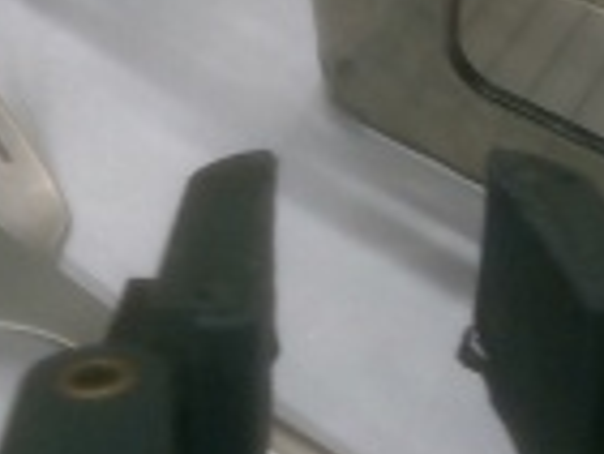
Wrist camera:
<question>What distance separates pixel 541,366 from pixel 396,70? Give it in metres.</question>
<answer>About 0.094 m.</answer>
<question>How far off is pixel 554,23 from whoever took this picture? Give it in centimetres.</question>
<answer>Around 20.2 cm.</answer>
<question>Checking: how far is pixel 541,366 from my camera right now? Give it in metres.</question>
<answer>It's about 0.084 m away.</answer>
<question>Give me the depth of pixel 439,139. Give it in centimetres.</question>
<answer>17.8 cm or so.</answer>
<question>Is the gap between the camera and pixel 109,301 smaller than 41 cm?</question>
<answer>yes</answer>
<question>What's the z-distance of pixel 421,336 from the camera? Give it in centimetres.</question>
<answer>Around 17.2 cm.</answer>
